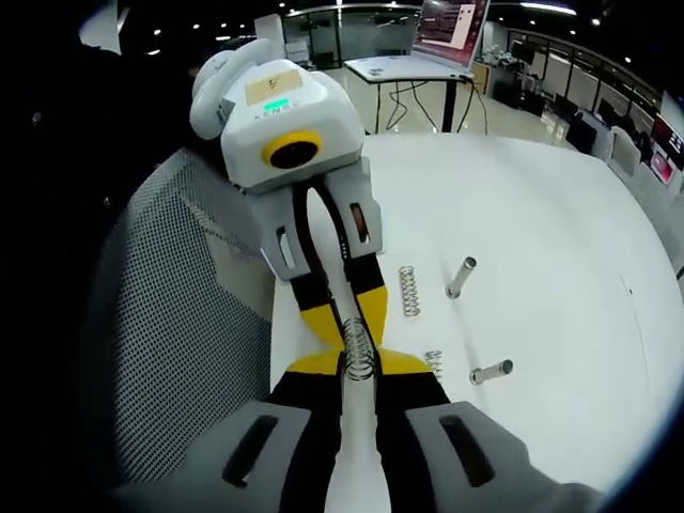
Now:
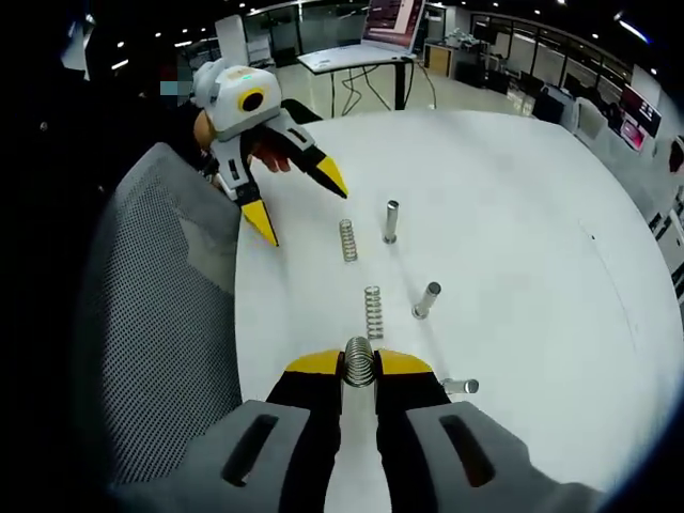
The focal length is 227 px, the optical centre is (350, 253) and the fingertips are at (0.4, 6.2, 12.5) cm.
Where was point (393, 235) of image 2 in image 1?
[458, 290]
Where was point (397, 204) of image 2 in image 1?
[474, 263]
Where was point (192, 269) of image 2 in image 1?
[222, 289]
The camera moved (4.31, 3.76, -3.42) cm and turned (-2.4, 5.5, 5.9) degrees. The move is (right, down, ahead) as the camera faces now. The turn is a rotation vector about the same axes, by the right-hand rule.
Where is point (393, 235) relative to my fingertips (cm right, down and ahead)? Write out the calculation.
Same point in image 1: (458, 290)
Lens distortion: too large to triangulate
Depth by eye ≈ 25.4 cm
Right of the camera ≈ 5.0 cm
Down from the camera ≈ -2.0 cm
From the fingertips = (right, down, depth) − fingertips = (5.0, -2.0, 25.4) − (0.4, 6.2, 12.5) = (4.6, -8.2, 12.9) cm
Would closing now pinch that exact spot? no
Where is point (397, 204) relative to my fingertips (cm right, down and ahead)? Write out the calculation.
Same point in image 1: (474, 263)
Lens distortion: too large to triangulate
Depth by eye ≈ 21.7 cm
Right of the camera ≈ 4.6 cm
Down from the camera ≈ -4.8 cm
From the fingertips = (right, down, depth) − fingertips = (4.6, -4.8, 21.7) − (0.4, 6.2, 12.5) = (4.2, -11.0, 9.2) cm
Would closing now pinch that exact spot? no
